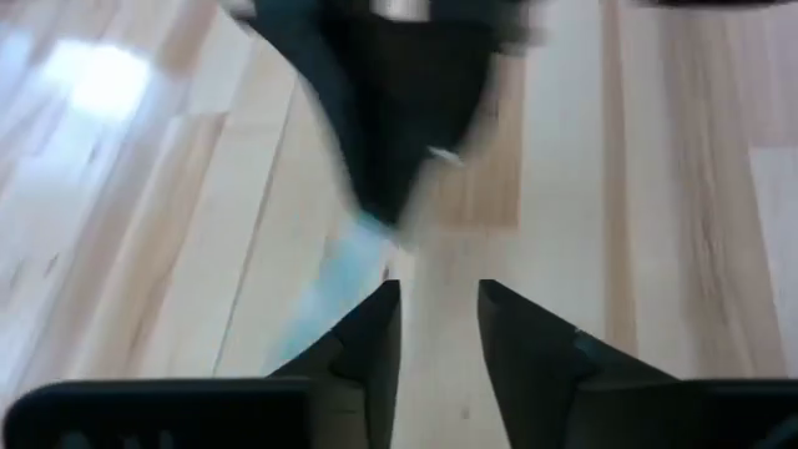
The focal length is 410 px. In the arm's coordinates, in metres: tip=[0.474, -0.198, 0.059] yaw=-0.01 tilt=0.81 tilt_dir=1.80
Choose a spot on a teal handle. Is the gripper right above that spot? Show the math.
Teal handle: pixel (334, 284)
Going straight down, the gripper lands at: (465, 337)
Offset right in the picture: about -0.058 m
Offset up in the picture: about 0.026 m
Picture right, in the arm's axes = (cos(yaw), sin(yaw)) = (cos(-0.01), sin(-0.01)) = (1.000, -0.010)
Picture up, in the arm's axes = (-sin(yaw), cos(yaw)) = (0.010, 1.000)
Move = offset right * picture right + offset up * picture up = -0.058 * (1.000, -0.010) + 0.026 * (0.010, 1.000) = (-0.058, 0.027) m
Target = tip + move = (0.474, -0.198) + (-0.058, 0.027) = (0.416, -0.171) m
Length of the move = sqrt((-0.058)^2 + 0.027^2) = 0.064 m
Lined up (within 0.02 m)? 0.064 >= 0.02, so no
